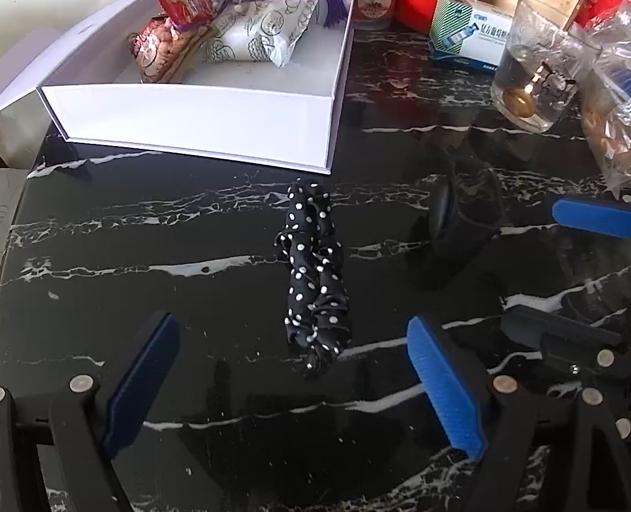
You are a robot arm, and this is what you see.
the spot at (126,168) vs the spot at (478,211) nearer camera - The spot at (478,211).
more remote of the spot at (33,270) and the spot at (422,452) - The spot at (33,270).
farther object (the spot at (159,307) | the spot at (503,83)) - The spot at (503,83).
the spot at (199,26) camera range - 25 centimeters.
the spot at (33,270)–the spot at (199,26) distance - 27 centimeters.
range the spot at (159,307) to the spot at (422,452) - 18 centimeters.
